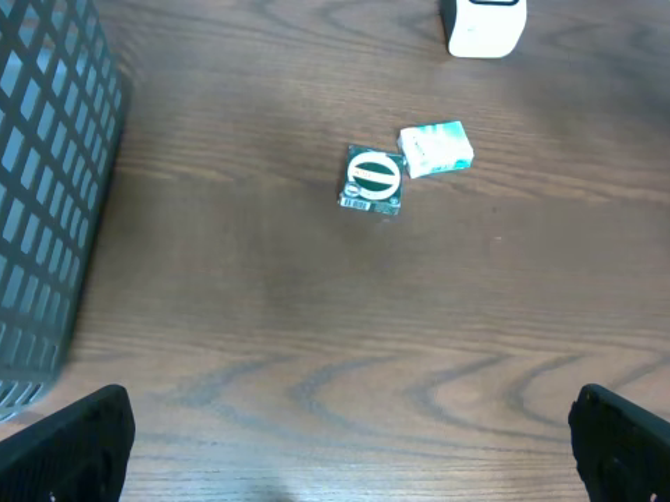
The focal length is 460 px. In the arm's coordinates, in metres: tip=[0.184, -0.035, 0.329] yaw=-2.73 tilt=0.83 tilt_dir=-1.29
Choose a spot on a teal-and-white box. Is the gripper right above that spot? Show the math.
Teal-and-white box: pixel (436, 147)
Spot straight below the gripper: (291, 422)
Offset right in the picture: about 0.139 m
Offset up in the picture: about 0.282 m
Picture right, in the arm's axes = (cos(yaw), sin(yaw)) = (cos(-2.73), sin(-2.73)) = (-0.916, -0.400)
Picture up, in the arm's axes = (-sin(yaw), cos(yaw)) = (0.400, -0.916)
Move = offset right * picture right + offset up * picture up = 0.139 * (-0.916, -0.400) + 0.282 * (0.400, -0.916) = (-0.015, -0.314) m
New position = tip + move = (0.184, -0.035) + (-0.015, -0.314) = (0.169, -0.349) m
Distance to move = sqrt((-0.015)^2 + (-0.314)^2) = 0.314 m
Lined up (within 0.02 m)? 0.314 >= 0.02, so no
